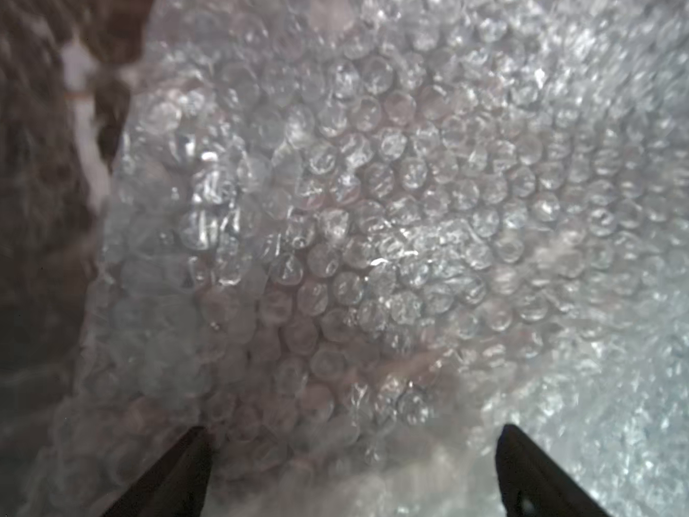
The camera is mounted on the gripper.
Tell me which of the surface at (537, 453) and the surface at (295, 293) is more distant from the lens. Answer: surface at (295, 293)
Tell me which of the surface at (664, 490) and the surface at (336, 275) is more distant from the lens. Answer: surface at (664, 490)
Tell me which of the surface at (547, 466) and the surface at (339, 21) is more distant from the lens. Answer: surface at (339, 21)
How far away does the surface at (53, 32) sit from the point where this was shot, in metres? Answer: 0.085
